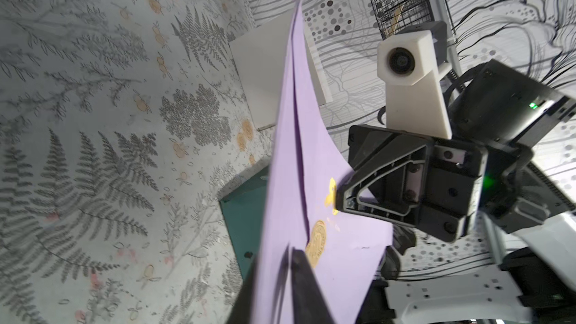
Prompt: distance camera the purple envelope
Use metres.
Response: 0.176 metres

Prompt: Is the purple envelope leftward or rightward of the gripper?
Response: right

